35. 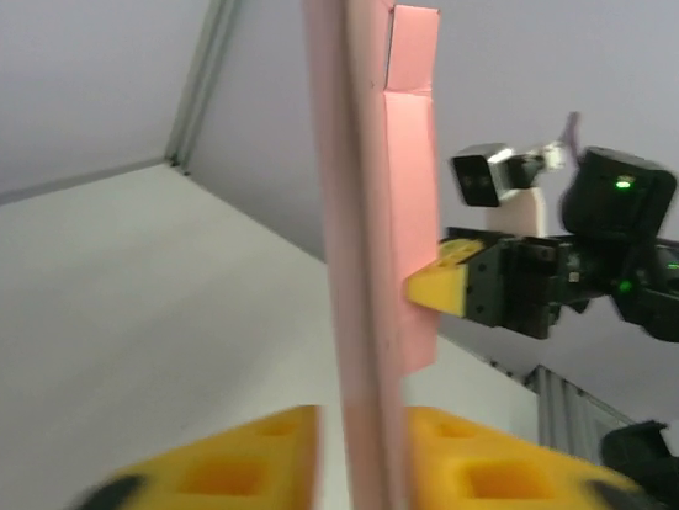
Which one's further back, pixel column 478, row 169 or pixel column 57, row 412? pixel column 57, row 412
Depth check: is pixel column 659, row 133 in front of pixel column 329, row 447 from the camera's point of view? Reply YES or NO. NO
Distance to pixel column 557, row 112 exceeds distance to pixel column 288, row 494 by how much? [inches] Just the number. 22.2
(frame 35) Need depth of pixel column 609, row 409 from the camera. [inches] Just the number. 30.5
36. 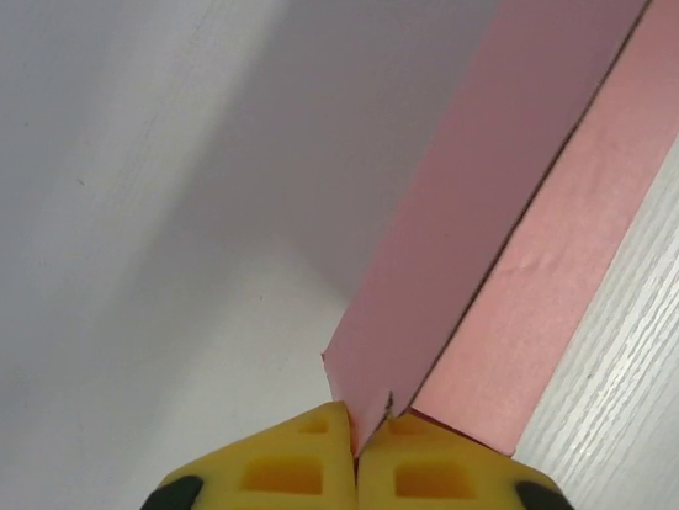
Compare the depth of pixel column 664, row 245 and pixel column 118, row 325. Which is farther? pixel column 118, row 325
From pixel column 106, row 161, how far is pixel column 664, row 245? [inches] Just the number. 9.4
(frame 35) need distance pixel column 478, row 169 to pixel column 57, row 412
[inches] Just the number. 14.7
